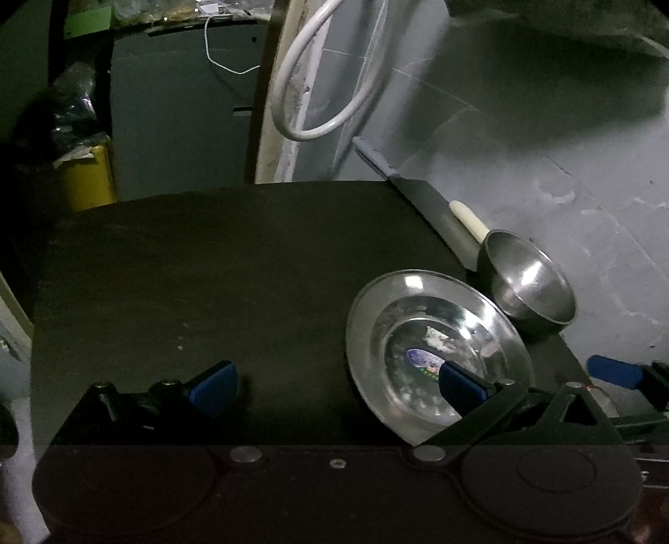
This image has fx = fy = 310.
For pixel x=225, y=120 and pixel x=385, y=143, which is farther from the camera? Answer in a sentence.
=> Pixel x=225, y=120 is further away.
i need the depth for pixel x=409, y=53
[inches] Tell me briefly.
=> Roughly 15.3 inches from the viewpoint.
Can you tell how far pixel x=530, y=104 is from the camera in inches? Tell me briefly.
=> 10.5 inches, roughly.
Please report how much more distance separates the camera from pixel x=300, y=78 than from pixel x=508, y=434. [inches] Answer in a sentence.
=> Depth difference is 16.2 inches.
